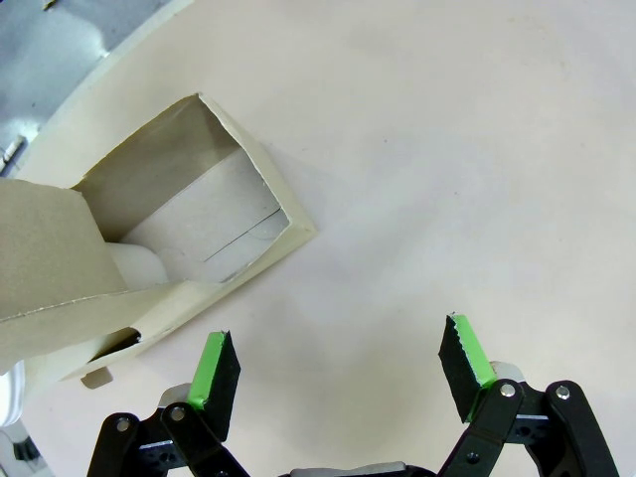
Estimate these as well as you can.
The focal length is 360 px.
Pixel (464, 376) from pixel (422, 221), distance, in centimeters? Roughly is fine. Approximately 14 centimeters.
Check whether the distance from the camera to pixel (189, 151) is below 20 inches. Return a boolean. true
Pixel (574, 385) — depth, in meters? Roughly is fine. About 0.08 meters.
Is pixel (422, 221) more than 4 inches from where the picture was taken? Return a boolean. true
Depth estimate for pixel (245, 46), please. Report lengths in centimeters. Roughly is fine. The depth is 26 centimeters.
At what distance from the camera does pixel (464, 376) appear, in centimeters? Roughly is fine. 11 centimeters from the camera.
